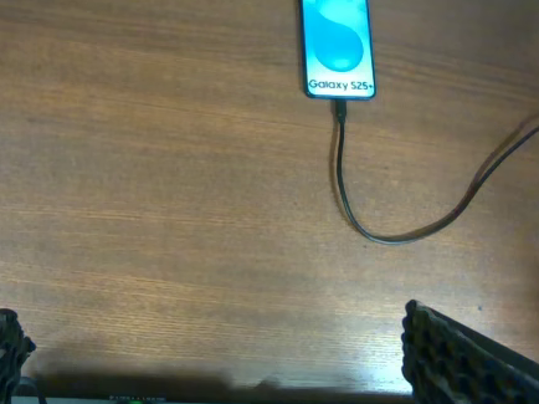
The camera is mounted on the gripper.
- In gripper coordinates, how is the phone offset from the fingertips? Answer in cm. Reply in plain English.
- In gripper coordinates, the offset from the fingertips to the phone is 12.7 cm to the right, 4.6 cm up and 39.4 cm forward.
